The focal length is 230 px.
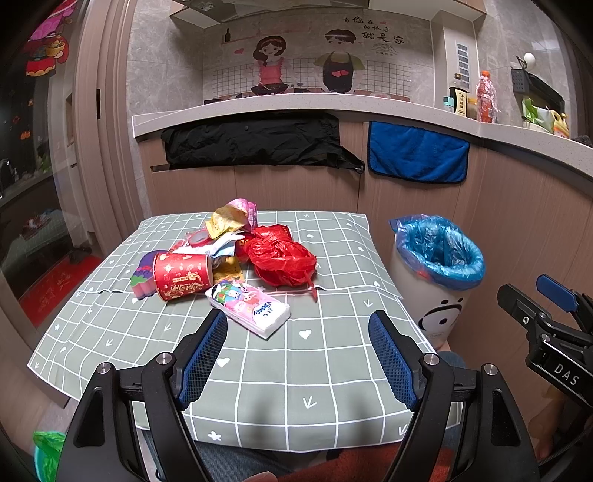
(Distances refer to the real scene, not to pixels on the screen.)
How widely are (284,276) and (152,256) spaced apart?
26.0cm

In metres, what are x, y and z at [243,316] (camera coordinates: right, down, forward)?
(-0.066, 0.082, 0.270)

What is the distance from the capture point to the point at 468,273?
0.36 metres

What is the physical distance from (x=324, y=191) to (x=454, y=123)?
1.651 ft

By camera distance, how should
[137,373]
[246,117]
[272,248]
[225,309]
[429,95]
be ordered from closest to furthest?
1. [137,373]
2. [225,309]
3. [272,248]
4. [246,117]
5. [429,95]

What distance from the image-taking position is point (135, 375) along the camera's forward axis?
6.1cm

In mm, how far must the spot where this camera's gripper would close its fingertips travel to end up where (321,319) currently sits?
177

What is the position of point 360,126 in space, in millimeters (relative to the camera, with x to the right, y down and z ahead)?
(194, -378, 606)

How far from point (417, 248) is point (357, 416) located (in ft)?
1.50

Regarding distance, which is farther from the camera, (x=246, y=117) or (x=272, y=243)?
(x=246, y=117)

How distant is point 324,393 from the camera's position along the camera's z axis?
20.1 centimetres

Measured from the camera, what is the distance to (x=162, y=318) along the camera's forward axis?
283mm

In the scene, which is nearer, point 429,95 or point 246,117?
point 246,117

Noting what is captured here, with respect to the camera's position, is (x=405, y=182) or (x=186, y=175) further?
(x=186, y=175)

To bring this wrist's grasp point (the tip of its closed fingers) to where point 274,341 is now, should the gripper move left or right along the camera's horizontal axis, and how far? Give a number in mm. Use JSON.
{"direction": "left", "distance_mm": 28}

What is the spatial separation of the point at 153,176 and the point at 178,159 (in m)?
0.19

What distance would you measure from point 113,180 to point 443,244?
122.9 cm

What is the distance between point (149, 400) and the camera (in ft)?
0.16

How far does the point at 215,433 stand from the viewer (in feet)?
0.52

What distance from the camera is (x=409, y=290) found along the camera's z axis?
0.44 m

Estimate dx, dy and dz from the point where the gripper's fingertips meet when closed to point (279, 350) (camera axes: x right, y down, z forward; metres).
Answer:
(-0.021, 0.084, 0.120)

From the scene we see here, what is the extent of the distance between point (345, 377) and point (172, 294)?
0.856 ft

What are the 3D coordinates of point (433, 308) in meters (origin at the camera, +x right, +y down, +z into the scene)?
(0.294, 0.125, 0.420)

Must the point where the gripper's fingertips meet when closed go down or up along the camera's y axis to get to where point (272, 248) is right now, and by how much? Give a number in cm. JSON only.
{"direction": "up", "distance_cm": 3.7}

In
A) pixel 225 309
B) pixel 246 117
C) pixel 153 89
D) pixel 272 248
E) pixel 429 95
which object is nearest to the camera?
pixel 225 309

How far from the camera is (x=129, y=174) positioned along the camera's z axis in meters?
0.77

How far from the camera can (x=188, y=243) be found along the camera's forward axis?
0.40 meters
